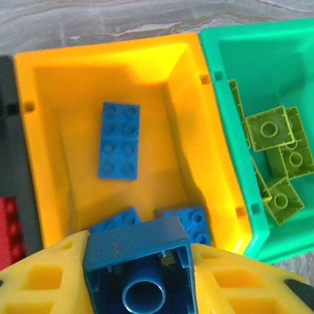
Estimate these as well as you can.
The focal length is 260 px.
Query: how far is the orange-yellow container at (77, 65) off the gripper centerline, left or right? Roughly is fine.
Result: From here, 4 centimetres to the left.
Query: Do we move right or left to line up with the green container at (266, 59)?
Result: Right, no doubt.
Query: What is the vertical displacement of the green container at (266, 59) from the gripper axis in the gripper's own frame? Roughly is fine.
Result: A correction of 5 centimetres up.
